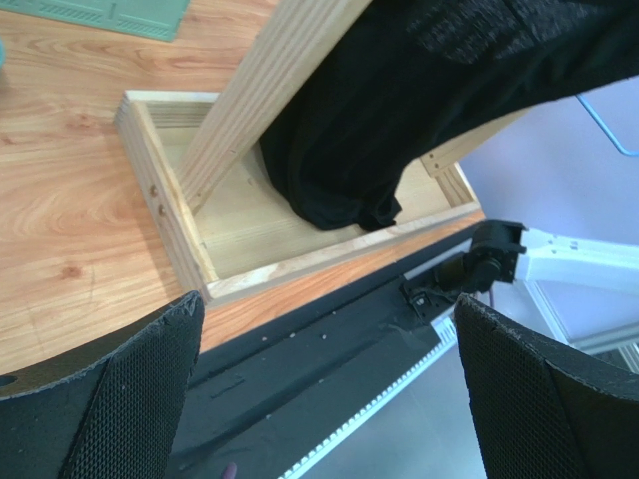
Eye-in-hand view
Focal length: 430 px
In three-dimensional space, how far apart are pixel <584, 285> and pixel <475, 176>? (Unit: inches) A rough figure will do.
17 inches
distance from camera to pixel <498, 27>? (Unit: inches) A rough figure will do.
13 inches
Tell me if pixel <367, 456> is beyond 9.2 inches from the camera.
yes
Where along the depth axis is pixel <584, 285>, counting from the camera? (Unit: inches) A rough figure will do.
22 inches
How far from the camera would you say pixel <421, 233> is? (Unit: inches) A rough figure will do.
27 inches
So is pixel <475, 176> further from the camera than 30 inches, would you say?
yes
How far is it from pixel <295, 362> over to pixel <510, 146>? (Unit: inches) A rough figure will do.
26 inches
